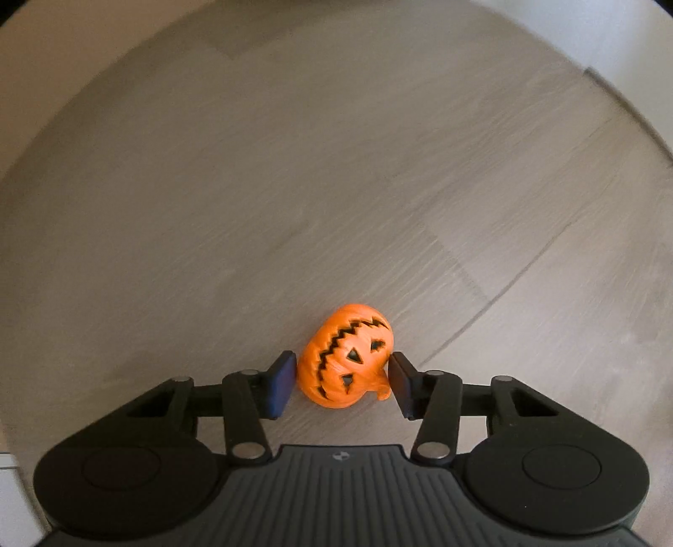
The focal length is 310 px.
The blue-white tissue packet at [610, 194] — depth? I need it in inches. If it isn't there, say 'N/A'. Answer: N/A
Need depth of point [305, 414] from the camera. I need it in inches. Answer: It's 6.5 inches away.
Is there a grey wooden floor in this image? Yes or no? Answer: Yes.
What's the camera's distance to point [195, 173]? I need it in inches. Answer: 7.0 inches from the camera.
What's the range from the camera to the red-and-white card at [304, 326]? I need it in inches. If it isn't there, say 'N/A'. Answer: N/A
